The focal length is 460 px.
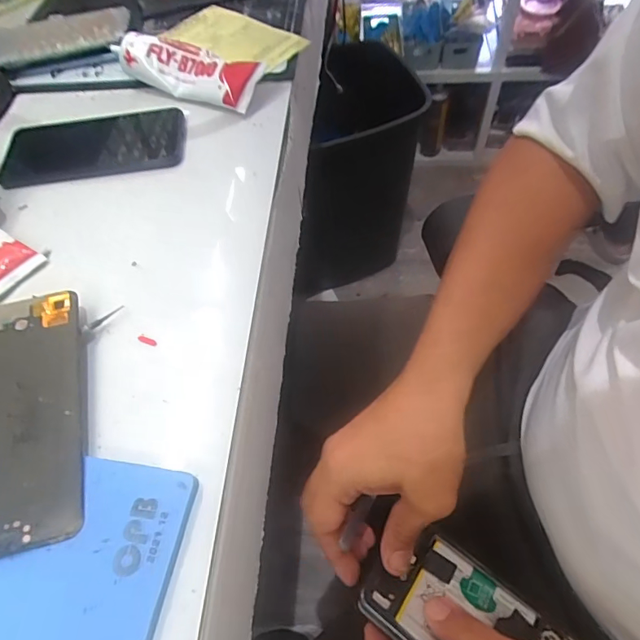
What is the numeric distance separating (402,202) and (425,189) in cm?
38.1

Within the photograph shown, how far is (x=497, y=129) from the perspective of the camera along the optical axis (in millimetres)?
1428

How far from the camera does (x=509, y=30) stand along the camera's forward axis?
1150 millimetres

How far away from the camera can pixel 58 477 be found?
0.834 feet

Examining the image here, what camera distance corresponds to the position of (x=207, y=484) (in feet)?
0.843

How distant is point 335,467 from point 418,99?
110.5 cm

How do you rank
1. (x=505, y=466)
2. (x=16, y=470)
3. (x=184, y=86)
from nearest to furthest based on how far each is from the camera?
(x=16, y=470)
(x=505, y=466)
(x=184, y=86)

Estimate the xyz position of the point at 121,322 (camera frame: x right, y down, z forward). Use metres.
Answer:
(-0.137, 0.002, 0.317)

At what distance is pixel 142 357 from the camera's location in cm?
30.3

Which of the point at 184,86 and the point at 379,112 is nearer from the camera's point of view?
the point at 184,86

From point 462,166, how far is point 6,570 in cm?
152.8

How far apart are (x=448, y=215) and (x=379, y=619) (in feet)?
1.204

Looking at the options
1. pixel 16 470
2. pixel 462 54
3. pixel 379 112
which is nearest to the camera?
pixel 16 470

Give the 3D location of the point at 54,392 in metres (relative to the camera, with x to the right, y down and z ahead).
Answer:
(-0.161, 0.044, 0.279)

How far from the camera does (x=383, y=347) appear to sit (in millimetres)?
522

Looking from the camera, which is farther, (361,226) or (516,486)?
(361,226)

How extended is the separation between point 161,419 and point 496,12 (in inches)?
61.55

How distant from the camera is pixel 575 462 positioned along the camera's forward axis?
11.91 inches

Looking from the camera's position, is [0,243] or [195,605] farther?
[0,243]

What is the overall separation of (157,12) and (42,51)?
197 mm

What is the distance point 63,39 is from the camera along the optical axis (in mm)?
489

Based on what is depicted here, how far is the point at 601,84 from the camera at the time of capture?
0.959ft

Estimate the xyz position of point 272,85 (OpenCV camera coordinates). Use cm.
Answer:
(-4.7, -23.0, 45.1)
